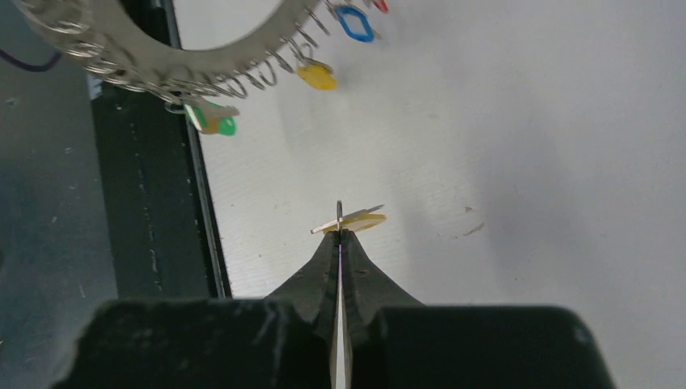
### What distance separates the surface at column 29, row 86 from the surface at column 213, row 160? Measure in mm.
338

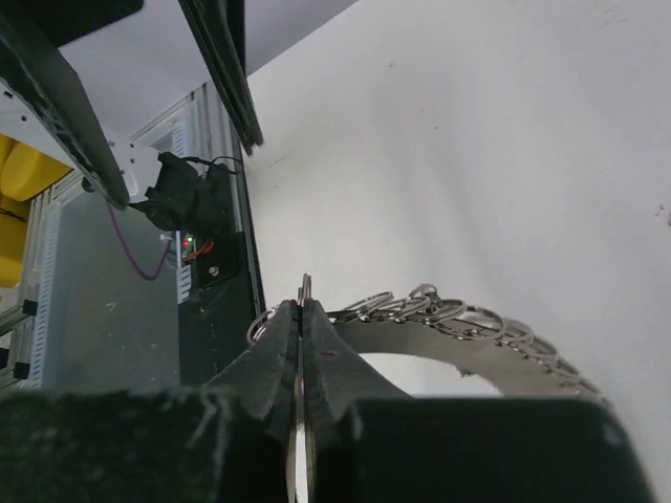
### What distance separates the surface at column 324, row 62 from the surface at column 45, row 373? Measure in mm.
699

